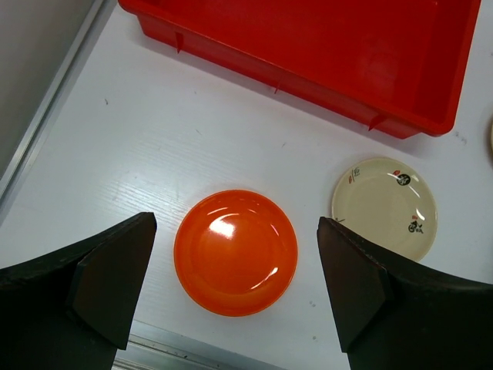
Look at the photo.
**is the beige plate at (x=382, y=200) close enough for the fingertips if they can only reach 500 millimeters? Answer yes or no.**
Yes.

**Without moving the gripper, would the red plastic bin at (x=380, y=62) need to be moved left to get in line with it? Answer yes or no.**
Yes.

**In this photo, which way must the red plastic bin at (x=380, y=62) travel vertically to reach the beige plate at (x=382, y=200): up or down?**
Down.

